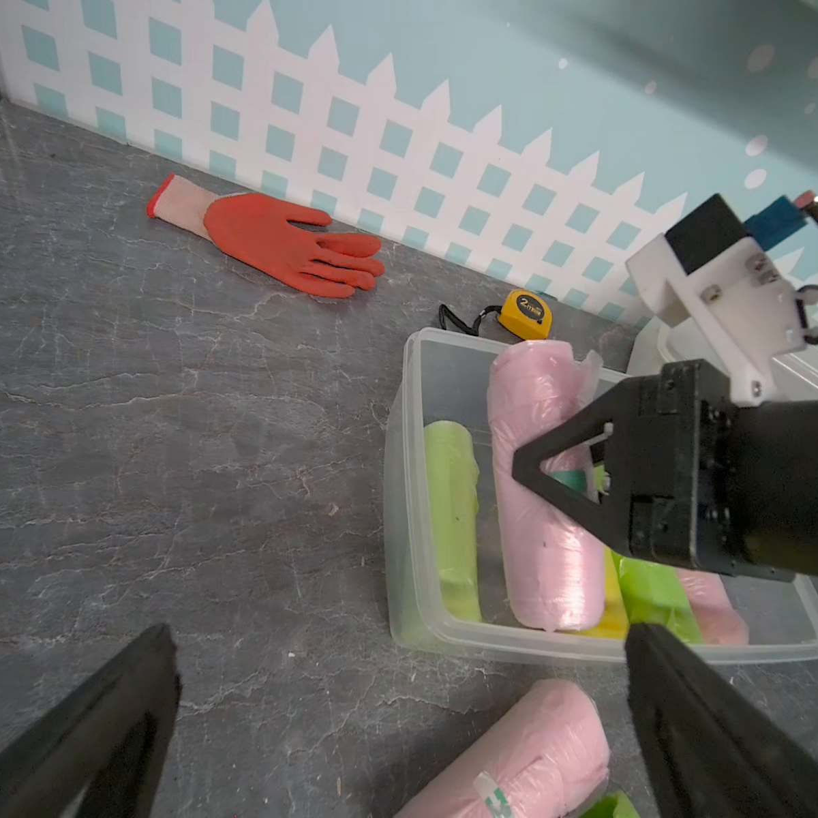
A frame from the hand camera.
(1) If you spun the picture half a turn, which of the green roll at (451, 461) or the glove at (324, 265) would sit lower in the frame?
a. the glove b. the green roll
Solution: a
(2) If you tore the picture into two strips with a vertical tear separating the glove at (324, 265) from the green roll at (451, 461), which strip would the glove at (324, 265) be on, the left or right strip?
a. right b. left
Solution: b
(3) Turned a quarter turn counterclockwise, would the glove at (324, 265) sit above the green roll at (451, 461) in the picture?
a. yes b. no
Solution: b
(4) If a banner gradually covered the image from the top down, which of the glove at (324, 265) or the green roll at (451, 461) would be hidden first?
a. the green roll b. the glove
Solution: b
